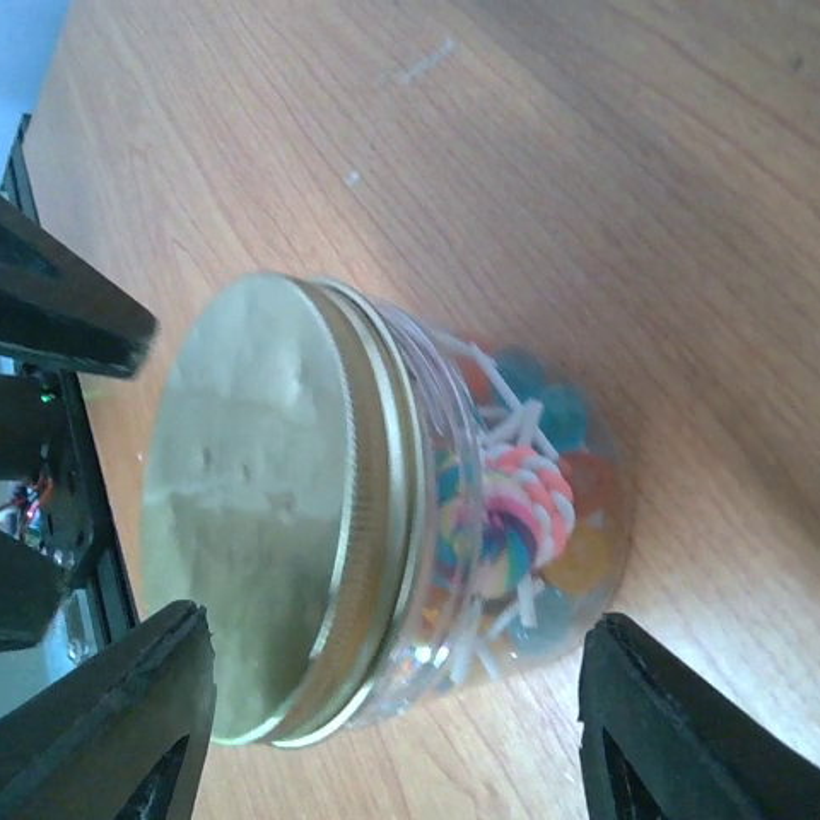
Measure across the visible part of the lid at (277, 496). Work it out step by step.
True span ≈ 7.0 cm
Edges: (249, 742), (302, 282)
Span in the image = sqrt((302 - 249)^2 + (742 - 282)^2) = 463 px
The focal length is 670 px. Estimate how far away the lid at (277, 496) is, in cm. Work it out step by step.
Distance from the camera = focal length * true span / span in the image = 670 * 7.0 / 463 = 10.1 cm
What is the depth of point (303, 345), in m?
0.102
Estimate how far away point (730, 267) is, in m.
0.129
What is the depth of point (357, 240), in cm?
21.2
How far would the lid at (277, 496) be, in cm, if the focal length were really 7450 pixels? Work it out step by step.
Distance from the camera = focal length * true span / span in the image = 7450 * 7.0 / 463 = 112.6 cm
